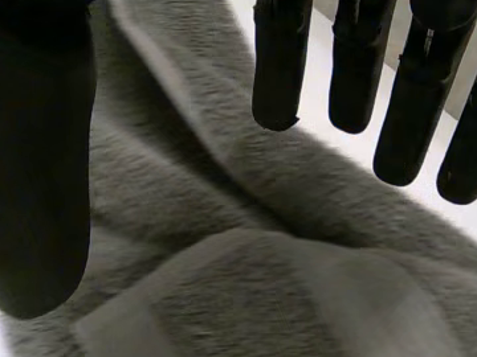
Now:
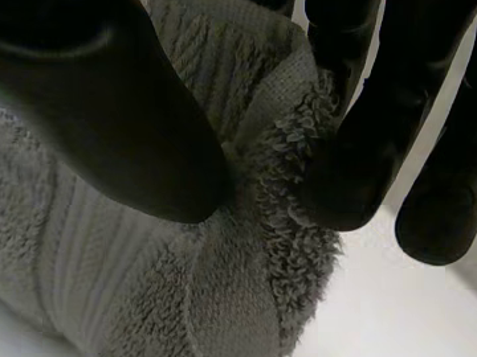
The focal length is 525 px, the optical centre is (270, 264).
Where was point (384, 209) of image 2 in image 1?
out of view
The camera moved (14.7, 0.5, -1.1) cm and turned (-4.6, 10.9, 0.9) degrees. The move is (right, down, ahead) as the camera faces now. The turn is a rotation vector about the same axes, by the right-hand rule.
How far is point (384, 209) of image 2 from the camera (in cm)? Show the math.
Same point in image 1: out of view, so can't triangulate
Depth by eye ≈ 70.5 cm
